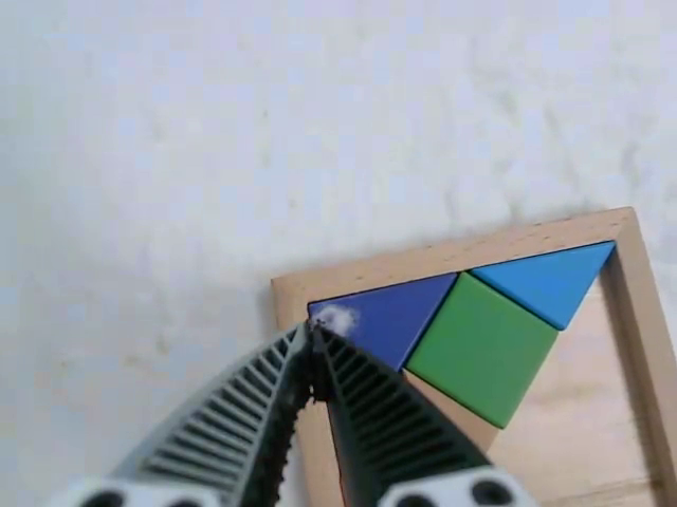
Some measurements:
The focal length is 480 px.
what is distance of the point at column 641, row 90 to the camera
Estimated at 17.0 cm.

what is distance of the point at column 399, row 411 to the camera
Estimated at 9.5 cm.

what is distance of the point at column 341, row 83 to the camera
Estimated at 16.7 cm.

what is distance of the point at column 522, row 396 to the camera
Estimated at 14.8 cm.

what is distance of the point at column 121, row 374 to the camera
Estimated at 15.1 cm.

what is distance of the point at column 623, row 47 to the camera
Estimated at 17.3 cm.

